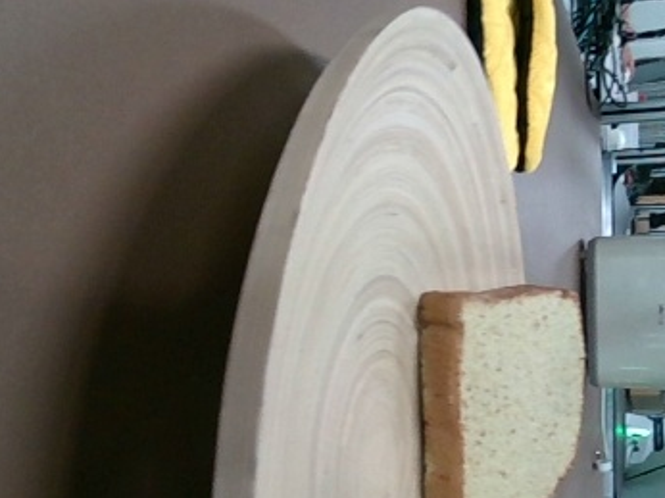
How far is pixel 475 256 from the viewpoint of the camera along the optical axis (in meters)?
0.343

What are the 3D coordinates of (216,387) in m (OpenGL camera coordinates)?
(-0.030, -0.036, -0.193)

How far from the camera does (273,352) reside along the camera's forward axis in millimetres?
131

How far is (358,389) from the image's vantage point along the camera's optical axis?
0.815 feet

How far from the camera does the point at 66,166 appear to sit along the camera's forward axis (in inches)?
5.82

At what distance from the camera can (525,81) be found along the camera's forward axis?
0.525m

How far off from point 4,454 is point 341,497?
0.411ft

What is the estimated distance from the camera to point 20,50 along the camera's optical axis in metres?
0.139

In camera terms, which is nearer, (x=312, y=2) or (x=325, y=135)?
(x=325, y=135)

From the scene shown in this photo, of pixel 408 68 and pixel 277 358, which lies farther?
pixel 408 68

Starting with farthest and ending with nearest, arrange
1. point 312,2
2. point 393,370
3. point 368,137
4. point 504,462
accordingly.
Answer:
1. point 504,462
2. point 393,370
3. point 312,2
4. point 368,137

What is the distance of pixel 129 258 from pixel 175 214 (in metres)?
0.021

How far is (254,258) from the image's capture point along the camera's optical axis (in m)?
0.138

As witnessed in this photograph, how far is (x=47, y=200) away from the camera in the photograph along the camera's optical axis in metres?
0.143

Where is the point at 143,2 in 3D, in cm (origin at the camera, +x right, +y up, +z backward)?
(-4.3, 5.5, -17.3)

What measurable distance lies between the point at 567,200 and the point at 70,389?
93.7 centimetres

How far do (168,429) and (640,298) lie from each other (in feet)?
3.518

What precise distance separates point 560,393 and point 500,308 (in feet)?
0.268

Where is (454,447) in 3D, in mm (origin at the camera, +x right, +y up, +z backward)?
(50, -81, -300)

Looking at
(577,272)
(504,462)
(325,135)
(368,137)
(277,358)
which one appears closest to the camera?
(277,358)

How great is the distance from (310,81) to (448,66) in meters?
0.048

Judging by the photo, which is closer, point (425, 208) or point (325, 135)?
point (325, 135)

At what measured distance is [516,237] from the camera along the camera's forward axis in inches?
14.33
